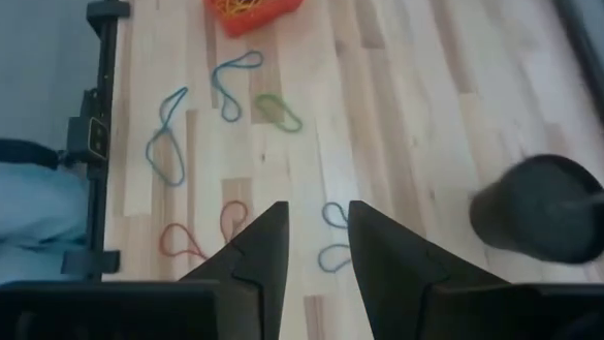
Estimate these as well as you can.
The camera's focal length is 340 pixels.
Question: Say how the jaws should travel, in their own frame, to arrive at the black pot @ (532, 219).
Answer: 10.1 in to the right, 5.4 in down, 8.8 in forward.

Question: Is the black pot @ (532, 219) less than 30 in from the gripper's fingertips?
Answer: Yes.

